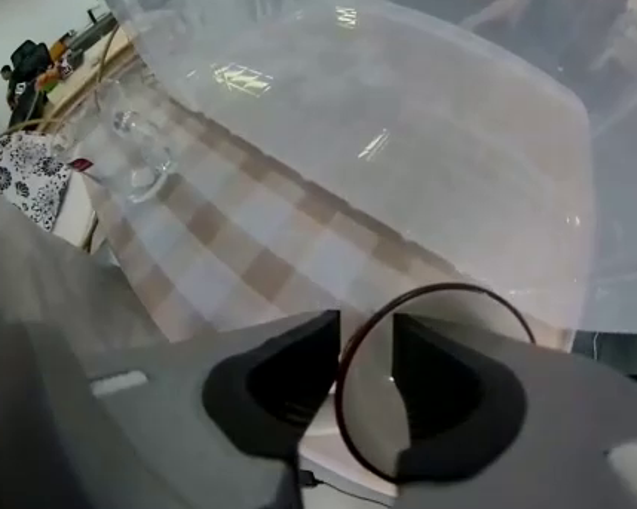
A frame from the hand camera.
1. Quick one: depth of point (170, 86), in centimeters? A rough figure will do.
25
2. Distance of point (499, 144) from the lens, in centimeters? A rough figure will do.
18
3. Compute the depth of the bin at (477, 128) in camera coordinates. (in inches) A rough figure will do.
7
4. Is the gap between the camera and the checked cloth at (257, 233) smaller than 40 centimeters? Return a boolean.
true
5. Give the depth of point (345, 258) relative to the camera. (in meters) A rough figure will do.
0.18
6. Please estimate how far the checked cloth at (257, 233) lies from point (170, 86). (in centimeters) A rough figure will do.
28
